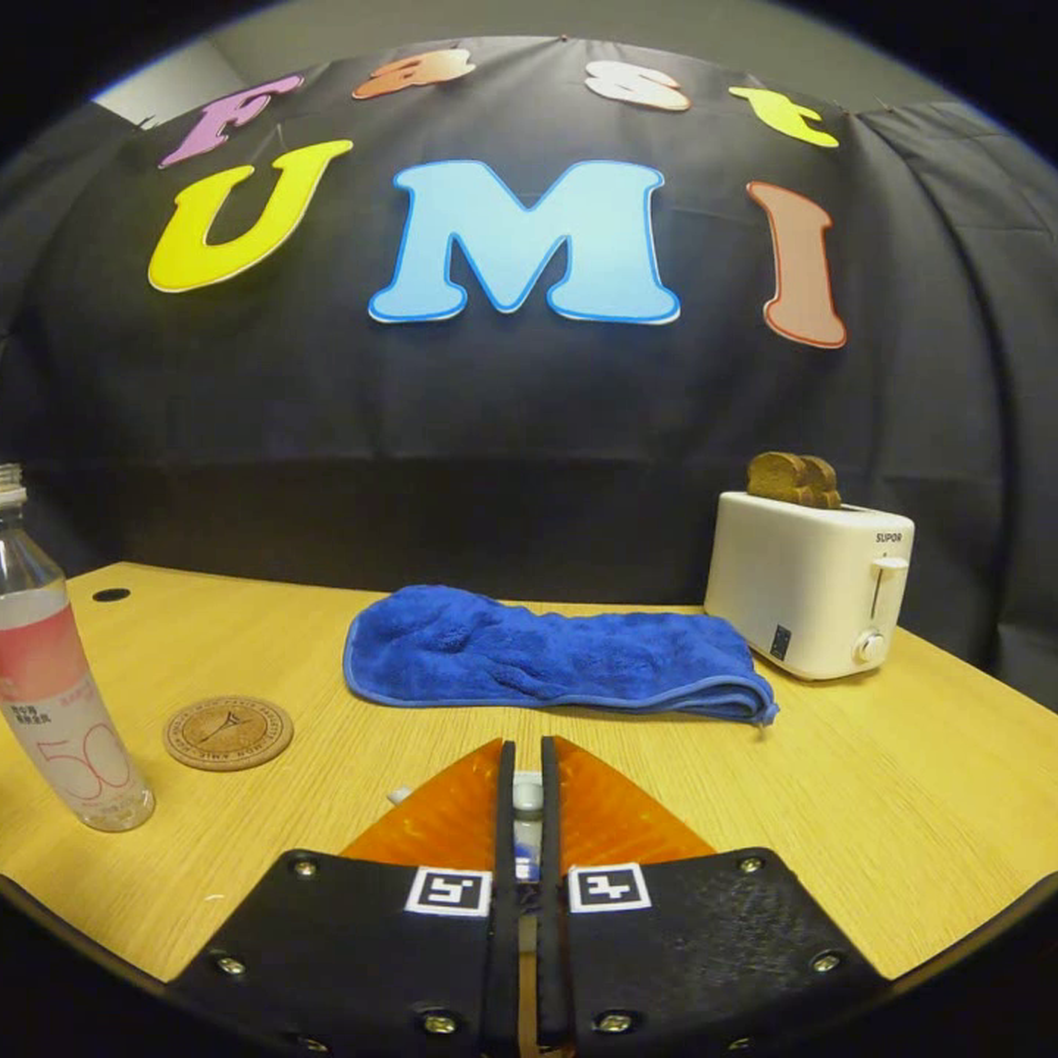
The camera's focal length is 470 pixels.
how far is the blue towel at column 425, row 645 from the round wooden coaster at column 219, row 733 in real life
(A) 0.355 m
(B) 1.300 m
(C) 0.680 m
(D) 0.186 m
D
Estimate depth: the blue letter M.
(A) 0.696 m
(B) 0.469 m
B
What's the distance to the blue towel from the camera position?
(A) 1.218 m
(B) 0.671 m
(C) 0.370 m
C
